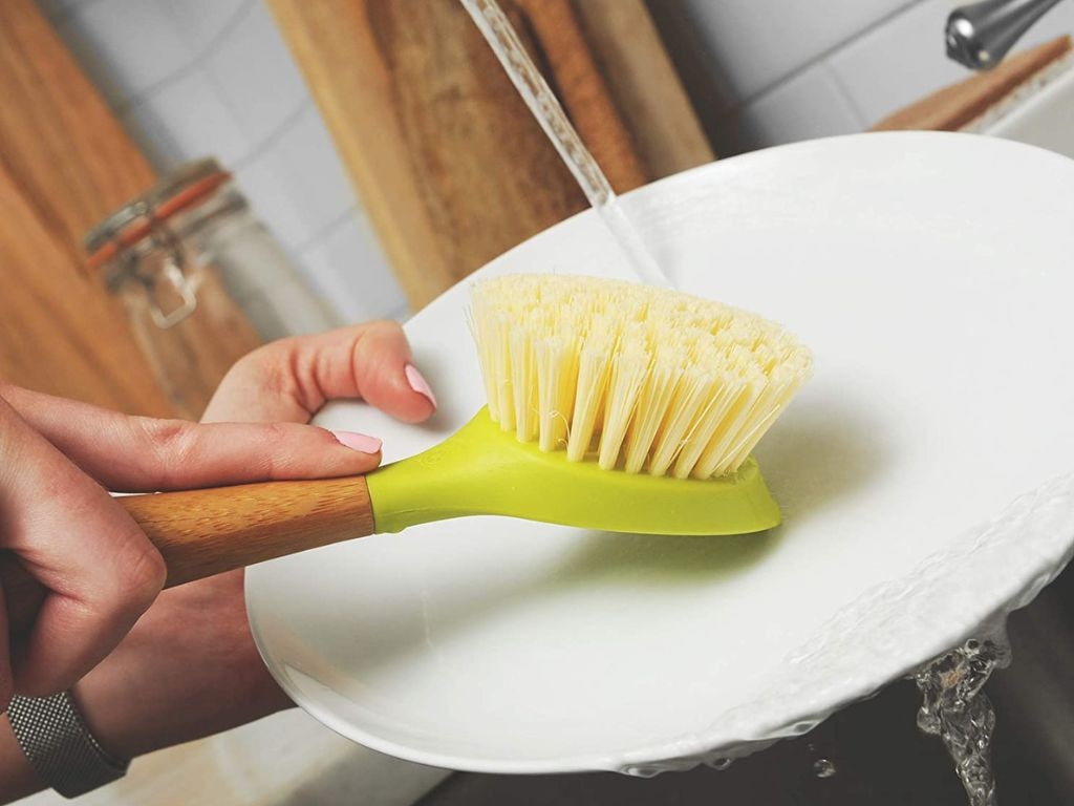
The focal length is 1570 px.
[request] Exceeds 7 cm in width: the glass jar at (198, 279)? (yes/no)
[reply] Yes.
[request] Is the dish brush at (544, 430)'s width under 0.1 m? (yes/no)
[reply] Yes.
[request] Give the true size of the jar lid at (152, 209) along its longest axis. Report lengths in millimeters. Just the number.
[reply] 80
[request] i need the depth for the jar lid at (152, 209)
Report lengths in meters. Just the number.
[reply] 0.791
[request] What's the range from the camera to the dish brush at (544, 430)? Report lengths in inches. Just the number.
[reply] 17.4
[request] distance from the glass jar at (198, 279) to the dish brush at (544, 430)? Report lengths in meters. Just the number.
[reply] 0.444
